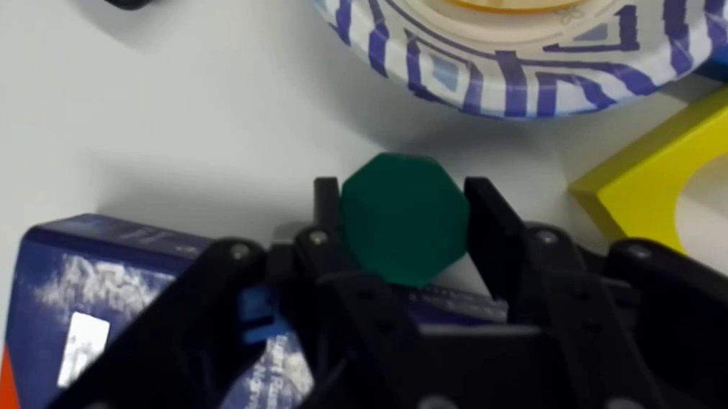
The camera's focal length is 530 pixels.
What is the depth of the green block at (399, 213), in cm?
16.0
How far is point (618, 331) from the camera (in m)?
0.087
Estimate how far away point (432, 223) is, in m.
0.158
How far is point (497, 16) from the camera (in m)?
0.190
